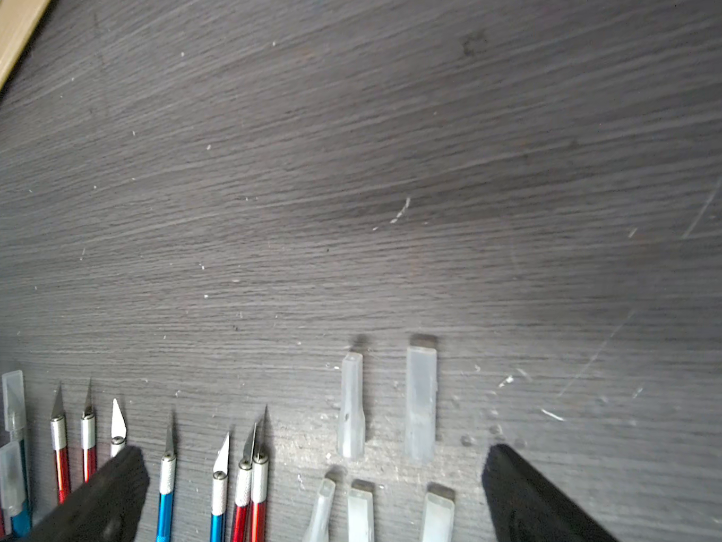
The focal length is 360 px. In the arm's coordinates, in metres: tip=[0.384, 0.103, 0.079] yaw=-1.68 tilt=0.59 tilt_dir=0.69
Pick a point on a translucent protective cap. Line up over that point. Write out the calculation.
Translucent protective cap: pixel (352, 412)
Spot straight below the gripper: (391, 374)
Gap right in the image ≈ -0.016 m
Gap up in the image ≈ -0.017 m
Image right, in the arm's axes = (cos(yaw), sin(yaw)) = (cos(-1.68), sin(-1.68)) = (-0.109, -0.994)
Image up, in the arm's axes = (-sin(yaw), cos(yaw)) = (0.994, -0.109)
Move = gap right × image right + gap up × image up = -0.016 × (-0.109, -0.994) + (-0.017) × (0.994, -0.109) = (-0.015, 0.018) m
Goal = tip + move = (0.384, 0.103) + (-0.015, 0.018) = (0.369, 0.121) m
Distance to move = √((-0.015)² + 0.018²) = 0.023 m
Lined up before the move (within 0.02 m)? 0.023 ≥ 0.02, so no
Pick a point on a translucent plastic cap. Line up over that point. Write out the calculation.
Translucent plastic cap: pixel (8, 454)
Spot straight below the gripper: (391, 374)
Gap right in the image ≈ -0.294 m
Gap up in the image ≈ -0.104 m
Image right, in the arm's axes = (cos(yaw), sin(yaw)) = (cos(-1.68), sin(-1.68)) = (-0.109, -0.994)
Image up, in the arm's axes = (-sin(yaw), cos(yaw)) = (0.994, -0.109)
Move = gap right × image right + gap up × image up = -0.294 × (-0.109, -0.994) + (-0.104) × (0.994, -0.109) = (-0.071, 0.304) m
Goal = tip + move = (0.384, 0.103) + (-0.071, 0.304) = (0.313, 0.407) m
Distance to move = √((-0.071)² + 0.304²) = 0.312 m
Lined up before the move (within 0.02 m)? 0.312 ≥ 0.02, so no
